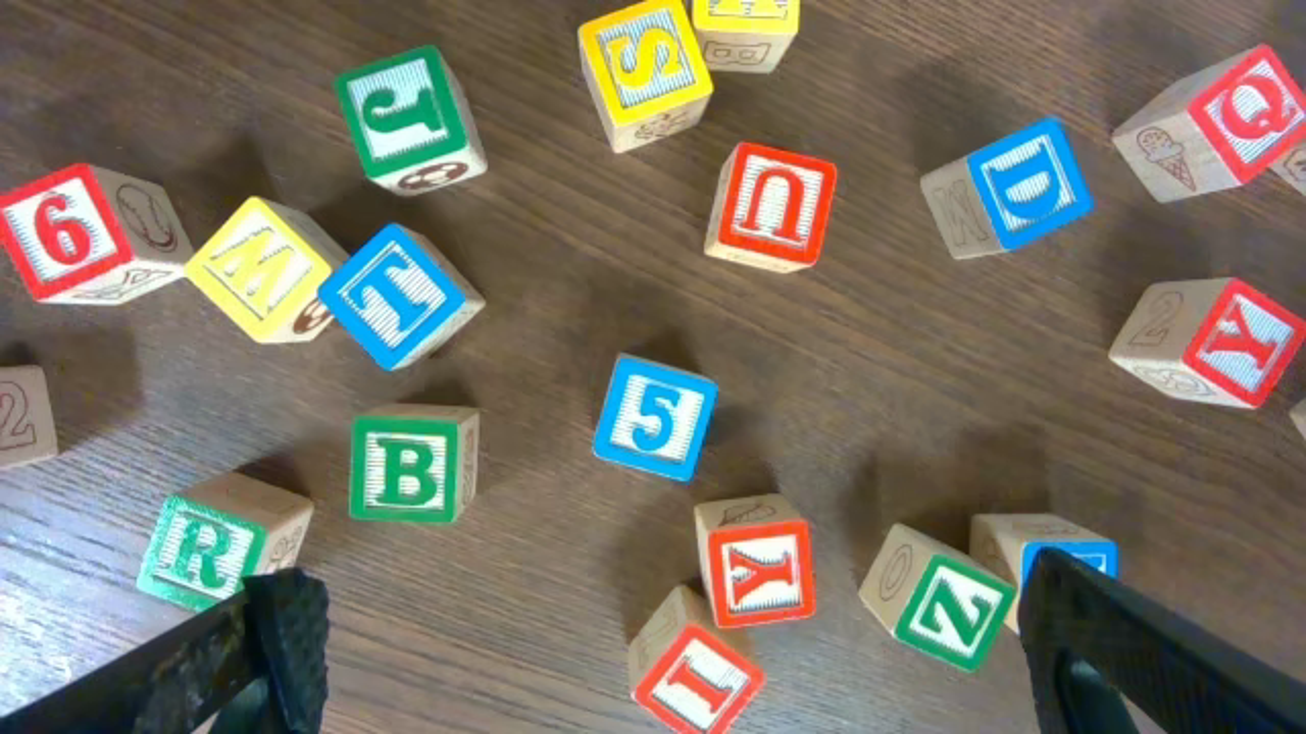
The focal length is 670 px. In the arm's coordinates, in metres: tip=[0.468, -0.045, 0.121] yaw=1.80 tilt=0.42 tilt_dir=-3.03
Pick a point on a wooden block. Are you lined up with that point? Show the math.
Wooden block: pixel (935, 600)
Where the gripper would land: (632, 472)
Error right in the image ~ 0.091 m
Error up in the image ~ -0.040 m
Image right, in the arm's axes = (cos(yaw), sin(yaw)) = (cos(1.80), sin(1.80)) = (-0.227, 0.974)
Image up, in the arm's axes = (-sin(yaw), cos(yaw)) = (-0.974, -0.227)
Move = error right * image right + error up * image up = 0.091 * (-0.227, 0.974) + (-0.040) * (-0.974, -0.227) = (0.018, 0.098) m
Target = tip + move = (0.468, -0.045) + (0.018, 0.098) = (0.486, 0.053) m
Distance to move = sqrt(0.018**2 + 0.098**2) = 0.100 m
Lined up (within 0.02 m)? 0.100 >= 0.02, so no
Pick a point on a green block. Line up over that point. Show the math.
Green block: pixel (415, 439)
Where the gripper would land: (632, 472)
Error right in the image ~ -0.062 m
Error up in the image ~ 0.009 m
Image right, in the arm's axes = (cos(yaw), sin(yaw)) = (cos(1.80), sin(1.80)) = (-0.227, 0.974)
Image up, in the arm's axes = (-sin(yaw), cos(yaw)) = (-0.974, -0.227)
Move = error right * image right + error up * image up = -0.062 * (-0.227, 0.974) + 0.009 * (-0.974, -0.227) = (0.005, -0.062) m
Target = tip + move = (0.468, -0.045) + (0.005, -0.062) = (0.473, -0.107) m
Distance to move = sqrt(0.005**2 + (-0.062)**2) = 0.062 m
Lined up before moving (within 0.02 m)? 0.062 >= 0.02, so no
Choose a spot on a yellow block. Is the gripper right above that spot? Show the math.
Yellow block: pixel (260, 266)
Where the gripper would land: (632, 472)
Error right in the image ~ -0.104 m
Error up in the image ~ 0.058 m
Image right, in the arm's axes = (cos(yaw), sin(yaw)) = (cos(1.80), sin(1.80)) = (-0.227, 0.974)
Image up, in the arm's axes = (-sin(yaw), cos(yaw)) = (-0.974, -0.227)
Move = error right * image right + error up * image up = -0.104 * (-0.227, 0.974) + 0.058 * (-0.974, -0.227) = (-0.033, -0.114) m
Target = tip + move = (0.468, -0.045) + (-0.033, -0.114) = (0.435, -0.159) m
Distance to move = sqrt((-0.033)**2 + (-0.114)**2) = 0.119 m
Lined up (within 0.02 m)? 0.119 >= 0.02, so no
